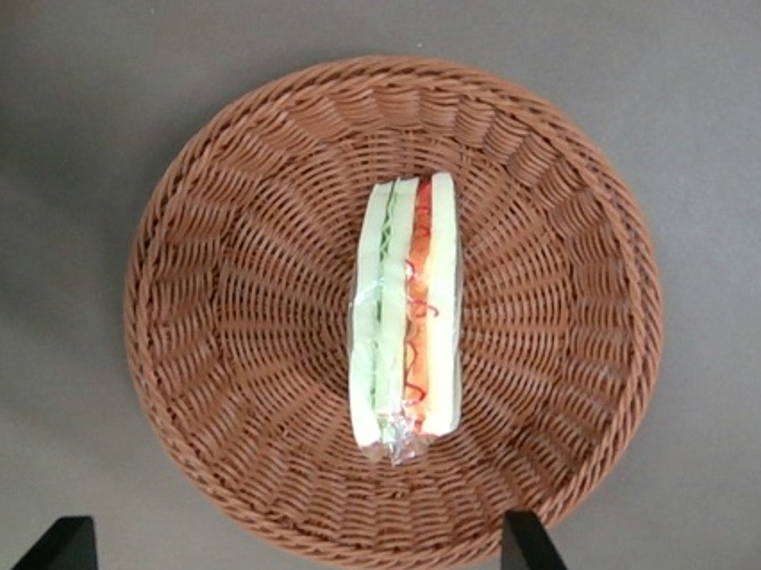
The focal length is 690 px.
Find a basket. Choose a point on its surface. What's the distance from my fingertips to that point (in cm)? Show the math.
Where the fingertips would meet: at (338, 517), depth ≈ 16.3 cm
Basket: at (225, 306), depth ≈ 42.6 cm
Forward = object depth - fingertip depth = 42.6 - 16.3 = 26.3 cm
Right of the fingertips ≈ -8.8 cm
Down from the fingertips ≈ -4.6 cm
Straight-line distance = √(forward² + right² + down²) = √(26.3² + (-8.8)² + (-4.6)²) = 28.1 cm
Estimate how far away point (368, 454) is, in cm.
31.6
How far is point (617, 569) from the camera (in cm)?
46.8
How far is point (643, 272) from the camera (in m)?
0.364
